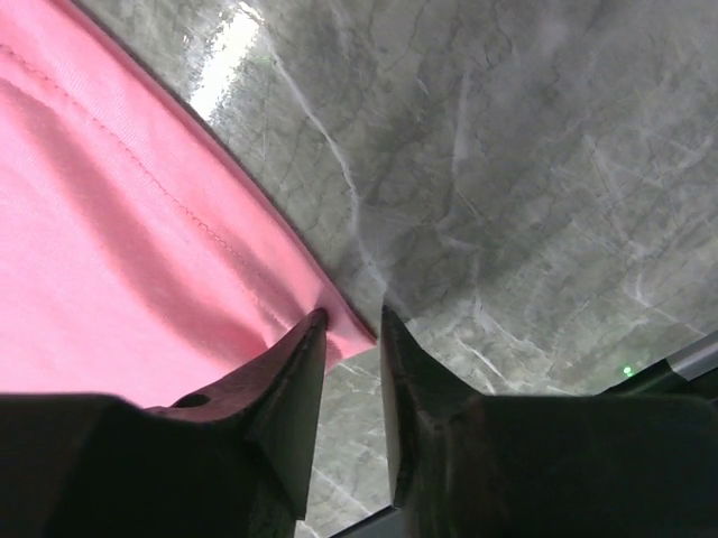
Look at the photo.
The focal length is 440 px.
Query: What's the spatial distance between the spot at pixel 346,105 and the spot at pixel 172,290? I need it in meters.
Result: 0.086 meters
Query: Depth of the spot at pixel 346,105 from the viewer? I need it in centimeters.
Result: 10.7 centimeters
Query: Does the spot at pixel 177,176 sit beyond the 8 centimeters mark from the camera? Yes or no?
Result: yes
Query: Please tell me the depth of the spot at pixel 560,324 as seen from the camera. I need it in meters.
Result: 0.147 meters
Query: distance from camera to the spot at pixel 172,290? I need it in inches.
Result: 5.8 inches
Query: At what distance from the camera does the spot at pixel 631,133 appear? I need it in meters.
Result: 0.107 meters
